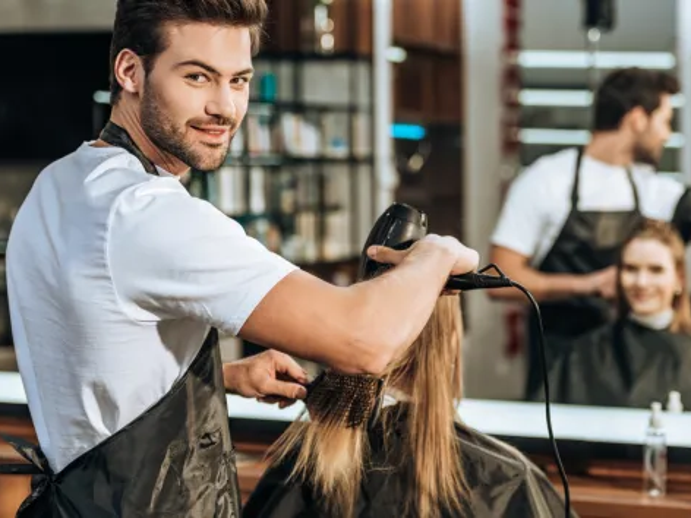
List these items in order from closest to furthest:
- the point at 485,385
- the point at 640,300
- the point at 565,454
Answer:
the point at 565,454 → the point at 640,300 → the point at 485,385

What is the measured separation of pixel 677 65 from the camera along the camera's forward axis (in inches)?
253

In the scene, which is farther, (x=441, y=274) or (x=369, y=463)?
(x=369, y=463)

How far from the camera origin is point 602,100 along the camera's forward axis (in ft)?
15.1

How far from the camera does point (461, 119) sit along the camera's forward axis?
7.25m

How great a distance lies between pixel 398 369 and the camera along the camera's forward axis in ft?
7.59

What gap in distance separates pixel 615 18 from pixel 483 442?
430 cm

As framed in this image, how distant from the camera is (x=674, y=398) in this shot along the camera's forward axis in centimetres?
316

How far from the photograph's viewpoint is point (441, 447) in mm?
2369

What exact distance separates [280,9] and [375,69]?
23.9 inches

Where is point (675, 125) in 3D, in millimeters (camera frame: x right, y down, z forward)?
(1501, -609, 6325)

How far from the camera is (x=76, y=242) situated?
172 cm

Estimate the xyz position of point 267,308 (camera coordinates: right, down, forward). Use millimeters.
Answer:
(-91, 57, 1640)

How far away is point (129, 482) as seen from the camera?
70.7 inches

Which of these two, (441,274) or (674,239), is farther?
(674,239)

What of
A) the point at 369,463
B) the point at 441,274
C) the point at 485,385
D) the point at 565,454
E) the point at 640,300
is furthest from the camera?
the point at 485,385

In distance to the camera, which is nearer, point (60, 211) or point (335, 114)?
point (60, 211)

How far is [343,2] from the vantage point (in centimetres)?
729

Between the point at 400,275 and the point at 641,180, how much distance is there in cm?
327

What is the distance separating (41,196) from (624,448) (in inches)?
60.8

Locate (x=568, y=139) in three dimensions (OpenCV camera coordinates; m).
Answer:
(1.06, -0.56, 6.60)

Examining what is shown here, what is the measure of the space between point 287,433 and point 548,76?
466cm

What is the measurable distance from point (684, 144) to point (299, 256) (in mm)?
2089
